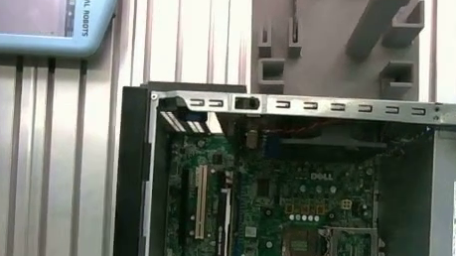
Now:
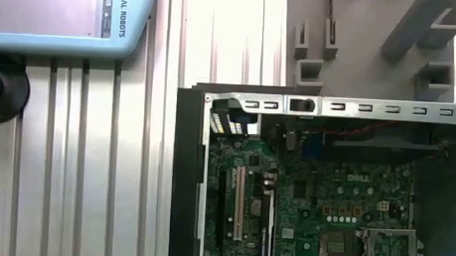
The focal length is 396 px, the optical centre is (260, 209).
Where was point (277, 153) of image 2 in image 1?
[241, 151]
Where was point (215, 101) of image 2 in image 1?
[162, 100]
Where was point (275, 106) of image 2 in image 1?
[220, 104]
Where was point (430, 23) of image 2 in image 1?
[391, 21]
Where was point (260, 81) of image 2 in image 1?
[224, 80]
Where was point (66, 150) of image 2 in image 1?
[31, 149]
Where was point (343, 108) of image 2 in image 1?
[288, 106]
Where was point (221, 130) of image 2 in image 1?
[182, 129]
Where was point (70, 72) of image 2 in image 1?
[35, 71]
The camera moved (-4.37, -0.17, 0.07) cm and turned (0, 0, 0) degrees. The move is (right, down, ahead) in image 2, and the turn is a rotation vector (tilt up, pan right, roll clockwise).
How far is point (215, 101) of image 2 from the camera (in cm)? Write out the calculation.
Same point in image 1: (162, 100)
Lens distortion: small
Corrected for the turn = (162, 100) rotated by (0, 0, 0) degrees = (162, 100)
Disparity in x = 162 - 215 = -53 px
Pixels from centre = 162 - 260 = -98 px
Depth = (focal length * move right - pixels from centre * move ahead) / disparity = (396 * (-4.37) - (-98) * 0.07) / (-53) = (-1730.52 - (-6.86)) / (-53) = -1723.66 / (-53) = 32.5 cm
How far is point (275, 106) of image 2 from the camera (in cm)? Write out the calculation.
Same point in image 1: (220, 104)
Lens distortion: small
Corrected for the turn = (220, 104) rotated by (0, 0, 0) degrees = (220, 104)
Disparity in x = 220 - 275 = -55 px
Pixels from centre = 220 - 260 = -40 px
Depth = (focal length * move right - pixels from centre * move ahead) / disparity = (396 * (-4.37) - (-40) * 0.07) / (-55) = (-1730.52 - (-2.8)) / (-55) = -1727.72 / (-55) = 31.4 cm
